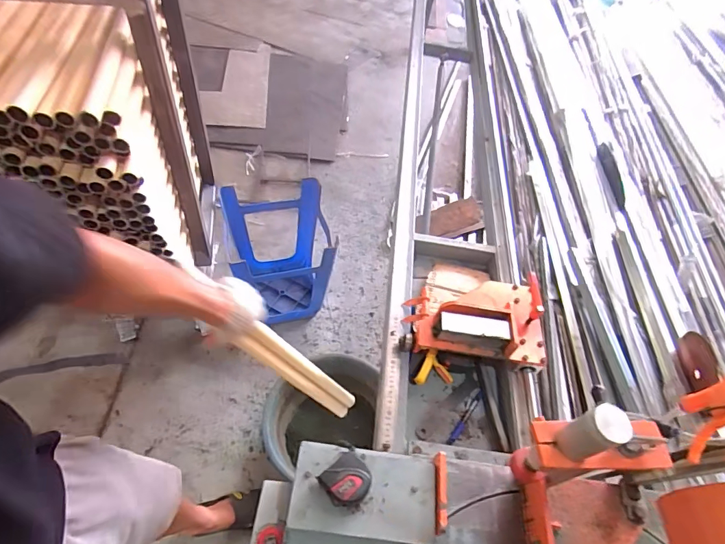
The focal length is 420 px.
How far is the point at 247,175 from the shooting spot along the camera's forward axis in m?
1.93

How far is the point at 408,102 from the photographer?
4.174 feet

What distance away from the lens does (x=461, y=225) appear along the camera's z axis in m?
1.91

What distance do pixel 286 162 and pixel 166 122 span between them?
120.3cm

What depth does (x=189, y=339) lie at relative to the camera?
142.5 cm

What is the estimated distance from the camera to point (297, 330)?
1.55 meters

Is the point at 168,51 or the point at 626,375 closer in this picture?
the point at 168,51

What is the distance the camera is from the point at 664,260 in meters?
1.70

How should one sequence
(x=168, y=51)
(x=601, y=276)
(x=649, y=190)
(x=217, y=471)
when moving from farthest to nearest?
(x=649, y=190) → (x=601, y=276) → (x=217, y=471) → (x=168, y=51)

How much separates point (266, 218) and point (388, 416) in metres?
1.29

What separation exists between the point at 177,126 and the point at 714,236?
6.821ft

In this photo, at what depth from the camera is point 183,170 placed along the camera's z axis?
101.2cm

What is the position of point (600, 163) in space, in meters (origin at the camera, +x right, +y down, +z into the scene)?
(1.179, -0.538, 2.089)

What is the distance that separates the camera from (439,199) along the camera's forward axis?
2036mm

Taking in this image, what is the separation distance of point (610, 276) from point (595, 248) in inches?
5.74

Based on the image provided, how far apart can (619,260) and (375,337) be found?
3.455 feet

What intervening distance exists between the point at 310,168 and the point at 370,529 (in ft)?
5.83

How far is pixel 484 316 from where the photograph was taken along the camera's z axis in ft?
2.59

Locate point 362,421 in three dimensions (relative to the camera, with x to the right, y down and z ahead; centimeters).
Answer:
(-0.1, 45.8, 129.1)

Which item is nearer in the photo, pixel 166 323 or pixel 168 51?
pixel 168 51

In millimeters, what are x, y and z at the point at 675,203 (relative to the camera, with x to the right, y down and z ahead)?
(1415, -311, 1908)

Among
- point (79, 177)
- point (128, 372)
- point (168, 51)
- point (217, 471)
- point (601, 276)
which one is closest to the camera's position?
point (79, 177)

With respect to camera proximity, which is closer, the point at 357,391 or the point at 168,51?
the point at 168,51
